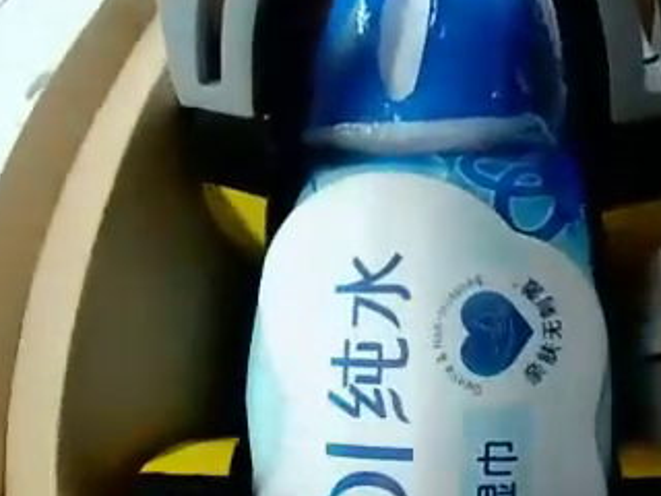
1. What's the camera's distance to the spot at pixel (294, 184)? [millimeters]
Approximately 116 mm
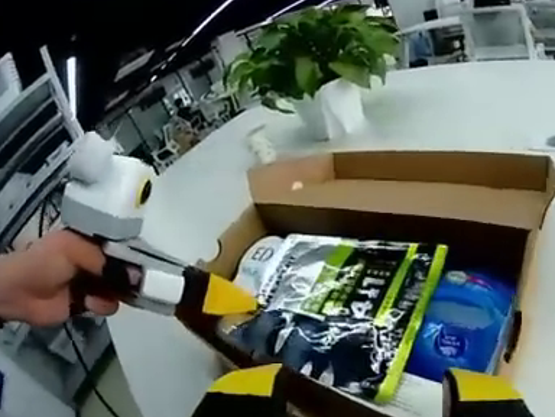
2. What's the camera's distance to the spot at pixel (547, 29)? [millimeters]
Approximately 1570 mm
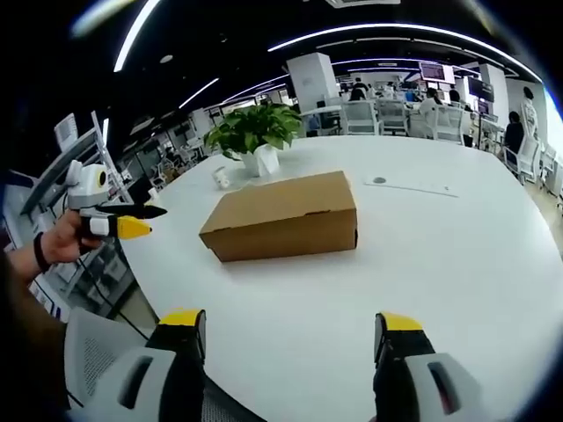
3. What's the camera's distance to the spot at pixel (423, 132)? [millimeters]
Approximately 1867 mm
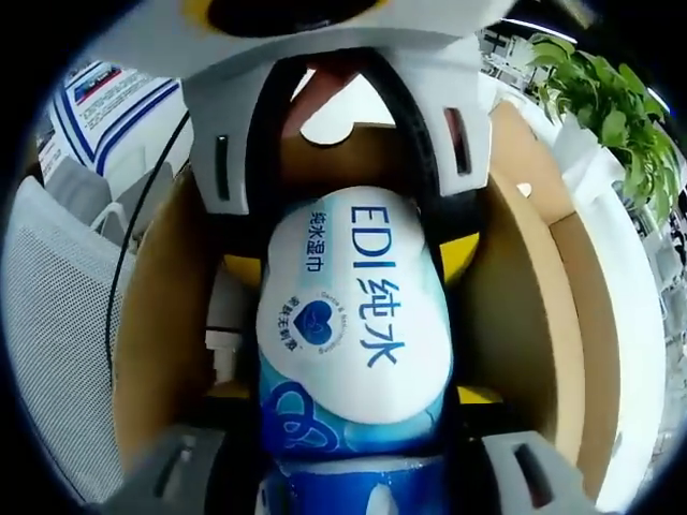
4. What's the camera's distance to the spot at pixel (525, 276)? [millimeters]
Approximately 70 mm
